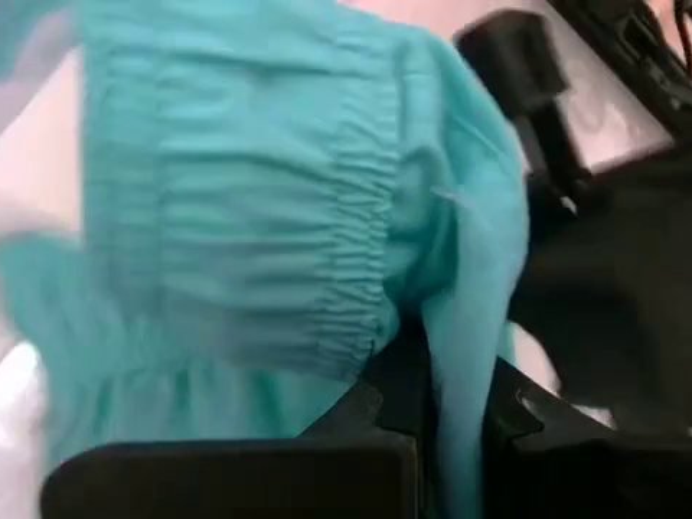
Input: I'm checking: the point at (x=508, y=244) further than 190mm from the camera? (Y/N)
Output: N.
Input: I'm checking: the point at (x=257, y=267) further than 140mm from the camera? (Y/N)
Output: N.
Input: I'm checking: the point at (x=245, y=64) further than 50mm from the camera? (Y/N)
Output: Y.
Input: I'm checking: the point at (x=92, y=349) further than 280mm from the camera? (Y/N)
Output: N.
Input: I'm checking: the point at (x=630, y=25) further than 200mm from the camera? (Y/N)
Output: Y.
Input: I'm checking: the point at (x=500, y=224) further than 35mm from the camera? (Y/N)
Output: Y.
